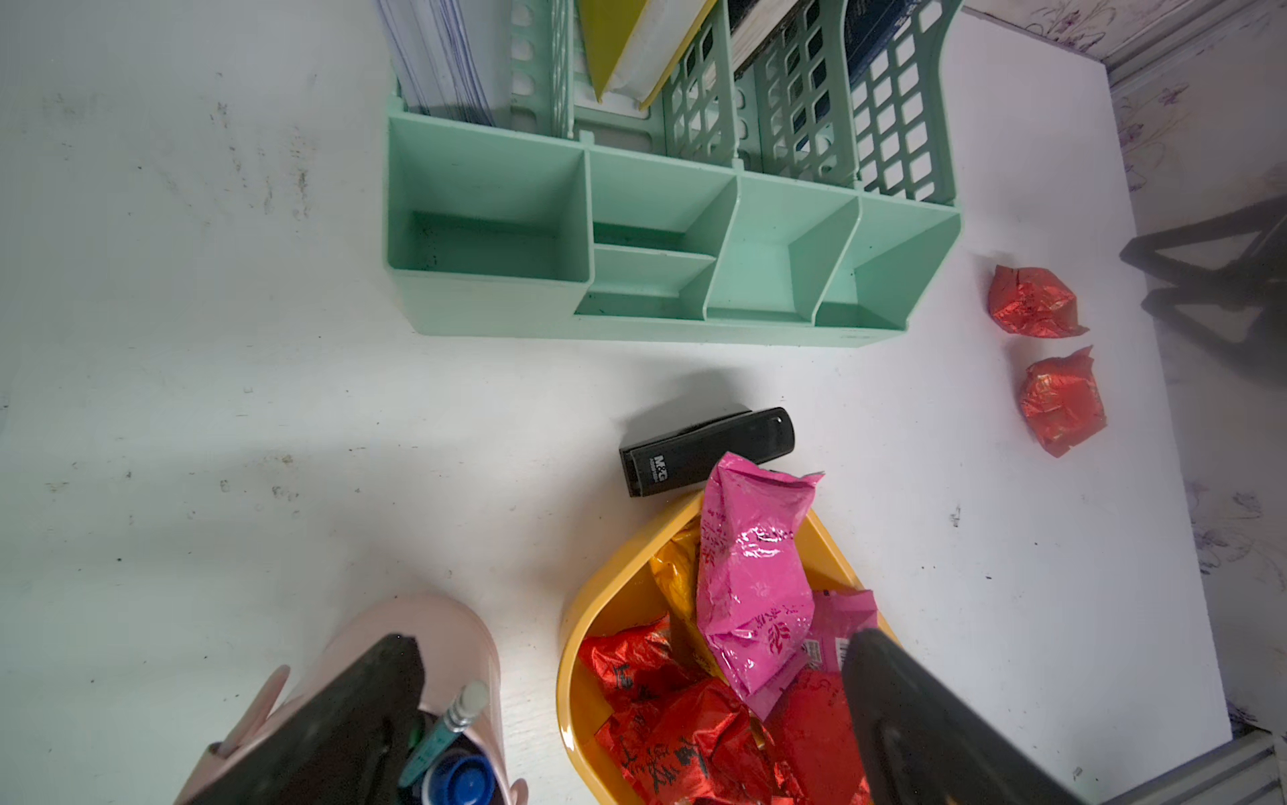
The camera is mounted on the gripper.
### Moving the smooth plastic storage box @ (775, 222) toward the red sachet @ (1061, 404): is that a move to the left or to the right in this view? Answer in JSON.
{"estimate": "right"}

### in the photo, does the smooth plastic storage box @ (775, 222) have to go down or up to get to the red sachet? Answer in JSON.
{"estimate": "down"}

